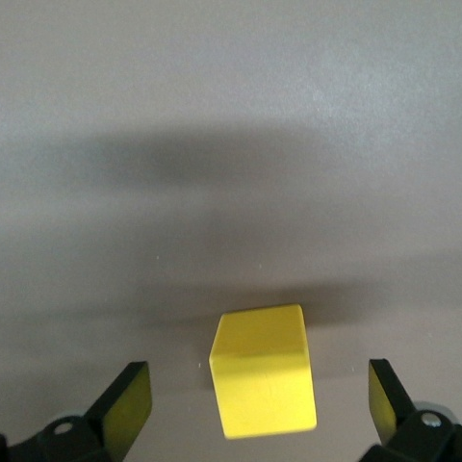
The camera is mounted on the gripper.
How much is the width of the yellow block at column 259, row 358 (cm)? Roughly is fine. 5
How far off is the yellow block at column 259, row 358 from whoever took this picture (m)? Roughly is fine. 0.18
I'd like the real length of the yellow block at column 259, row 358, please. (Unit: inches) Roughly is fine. 3
